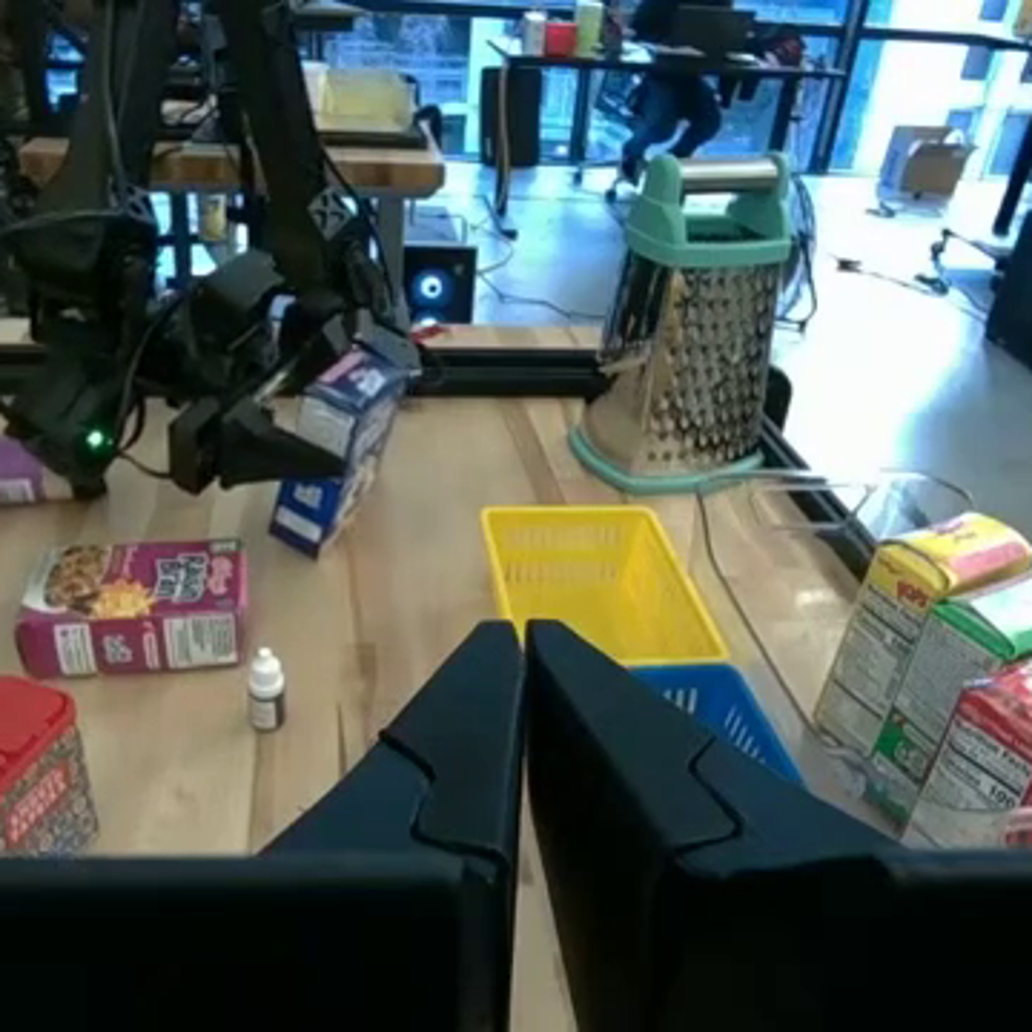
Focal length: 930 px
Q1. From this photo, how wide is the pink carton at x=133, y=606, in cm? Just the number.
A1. 7.6

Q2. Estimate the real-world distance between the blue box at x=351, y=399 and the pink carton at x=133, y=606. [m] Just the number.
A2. 0.178

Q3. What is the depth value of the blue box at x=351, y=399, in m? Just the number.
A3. 0.575

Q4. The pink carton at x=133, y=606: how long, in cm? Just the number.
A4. 12.2

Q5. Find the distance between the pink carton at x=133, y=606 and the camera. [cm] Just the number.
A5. 51.2

